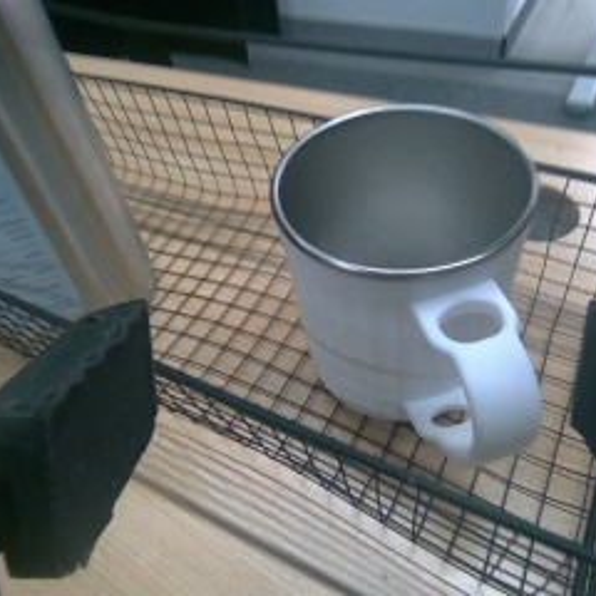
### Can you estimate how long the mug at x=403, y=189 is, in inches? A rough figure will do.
5 inches

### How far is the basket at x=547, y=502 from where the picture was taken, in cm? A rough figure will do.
20 centimetres

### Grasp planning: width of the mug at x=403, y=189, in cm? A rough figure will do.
7 centimetres

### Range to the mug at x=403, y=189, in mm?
225 millimetres

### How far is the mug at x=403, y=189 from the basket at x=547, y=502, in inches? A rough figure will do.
5 inches

